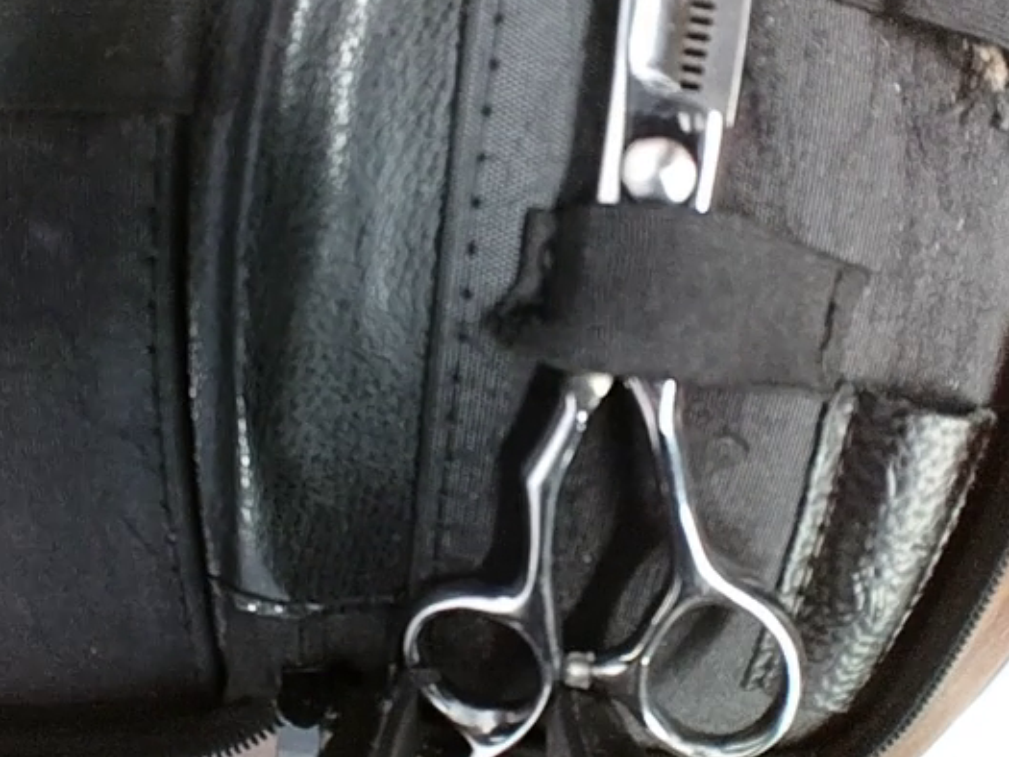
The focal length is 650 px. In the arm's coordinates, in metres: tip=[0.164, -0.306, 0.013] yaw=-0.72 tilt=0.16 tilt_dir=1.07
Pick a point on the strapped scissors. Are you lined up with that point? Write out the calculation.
Strapped scissors: at (662, 166)
Where the gripper would land: (482, 691)
Offset right in the picture ≈ 0.019 m
Offset up in the picture ≈ 0.077 m
Picture right, in the arm's axes = (cos(yaw), sin(yaw)) = (cos(-0.72), sin(-0.72)) = (0.752, -0.659)
Picture up, in the arm's axes = (-sin(yaw), cos(yaw)) = (0.659, 0.752)
Move = offset right × picture right + offset up × picture up = 0.019 × (0.752, -0.659) + 0.077 × (0.659, 0.752) = (0.065, 0.045) m
Target = tip + move = (0.164, -0.306) + (0.065, 0.045) = (0.229, -0.261) m
Length of the move = √(0.065² + 0.045²) = 0.079 m
Lined up (within 0.02 m)? 0.079 ≥ 0.02, so no
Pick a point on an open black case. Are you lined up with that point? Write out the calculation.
Open black case: at (325, 262)
Where the gripper would land: (482, 691)
Offset right in the picture ≈ -0.018 m
Offset up in the picture ≈ 0.066 m
Picture right, in the arm's axes = (cos(yaw), sin(yaw)) = (cos(-0.72), sin(-0.72)) = (0.752, -0.659)
Picture up, in the arm's axes = (-sin(yaw), cos(yaw)) = (0.659, 0.752)
Move = offset right × picture right + offset up × picture up = -0.018 × (0.752, -0.659) + 0.066 × (0.659, 0.752) = (0.030, 0.061) m
Target = tip + move = (0.164, -0.306) + (0.030, 0.061) = (0.194, -0.245) m
Length of the move = √(0.030² + 0.061²) = 0.068 m
Lined up (within 0.02 m)? 0.068 ≥ 0.02, so no
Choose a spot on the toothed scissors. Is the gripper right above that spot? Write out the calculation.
Toothed scissors: at (675, 70)
Where the gripper would land: (482, 691)
Offset right in the picture ≈ 0.021 m
Offset up in the picture ≈ 0.089 m
Picture right, in the arm's axes = (cos(yaw), sin(yaw)) = (cos(-0.72), sin(-0.72)) = (0.752, -0.659)
Picture up, in the arm's axes = (-sin(yaw), cos(yaw)) = (0.659, 0.752)
Move = offset right × picture right + offset up × picture up = 0.021 × (0.752, -0.659) + 0.089 × (0.659, 0.752) = (0.074, 0.053) m
Target = tip + move = (0.164, -0.306) + (0.074, 0.053) = (0.238, -0.253) m
Length of the move = √(0.074² + 0.053²) = 0.091 m
Lined up (within 0.02 m)? 0.091 ≥ 0.02, so no
